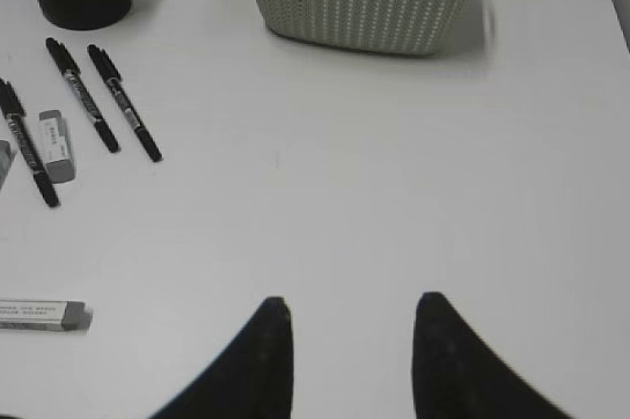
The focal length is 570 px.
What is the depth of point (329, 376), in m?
0.330
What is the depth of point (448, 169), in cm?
43.4
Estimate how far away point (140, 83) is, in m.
0.454
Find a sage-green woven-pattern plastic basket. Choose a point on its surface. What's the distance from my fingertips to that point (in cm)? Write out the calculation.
Where the fingertips would meet: pixel (356, 341), depth ≈ 12.1 cm
Sage-green woven-pattern plastic basket: pixel (376, 8), depth ≈ 46.0 cm
Forward = object depth - fingertip depth = 46.0 - 12.1 = 33.9 cm
Right of the fingertips ≈ 1.3 cm
Down from the fingertips ≈ -19.8 cm
Distance = sqrt(forward^2 + right^2 + down^2) = sqrt(33.9^2 + 1.3^2 + (-19.8)^2) = 39.3 cm
